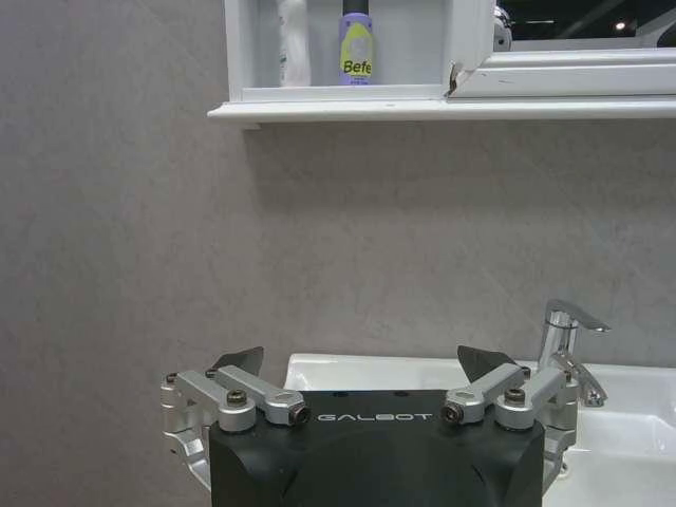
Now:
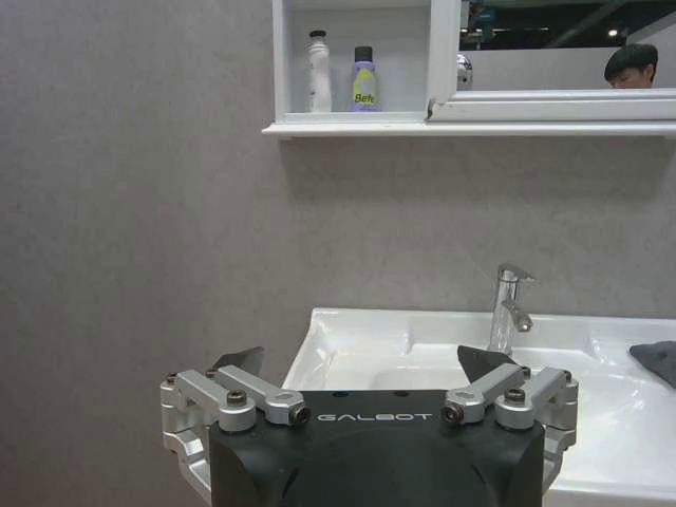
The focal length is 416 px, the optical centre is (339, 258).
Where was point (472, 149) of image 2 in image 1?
[508, 140]
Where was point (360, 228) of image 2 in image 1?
[353, 248]
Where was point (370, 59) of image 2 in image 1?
[365, 11]
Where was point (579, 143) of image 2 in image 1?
[659, 130]
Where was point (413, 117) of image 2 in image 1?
[427, 92]
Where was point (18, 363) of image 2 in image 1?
out of view
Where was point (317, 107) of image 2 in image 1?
[289, 79]
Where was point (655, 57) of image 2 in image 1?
out of view
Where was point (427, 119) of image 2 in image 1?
[448, 95]
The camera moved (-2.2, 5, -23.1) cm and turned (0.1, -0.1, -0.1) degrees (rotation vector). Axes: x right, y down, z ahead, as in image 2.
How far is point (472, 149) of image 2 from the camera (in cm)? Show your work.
Match in image 1: (508, 140)
Lens distortion: small
With the camera's turn undone = (508, 140) rotated by (-0.1, 0.1, 0.1) degrees = (509, 141)
Parallax in x = 509 − 472 = 37 px
Pixels from centre = 509 − 339 = 170 px
Depth = (focal length × move right − pixels from centre × move ahead) / parallax = (416 × (-2.2) − 170 × (-23.1)) / 37 = (-915.2 − (-3927)) / 37 = 3011.8 / 37 = 81.4 cm
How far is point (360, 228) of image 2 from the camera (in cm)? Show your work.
Match in image 1: (353, 248)
Lens distortion: small
With the camera's turn undone = (353, 248) rotated by (-0.1, 0.1, 0.1) degrees = (354, 249)
Parallax in y = 249 − 228 = 21 px
Pixels from centre = 249 − 258 = -9 px
Depth = (focal length × move down − pixels from centre × move ahead) / parallax = (416 × 5 − (-9) × (-23.1)) / 21 = (2080 − 207.9) / 21 = 1872.1 / 21 = 89.1 cm
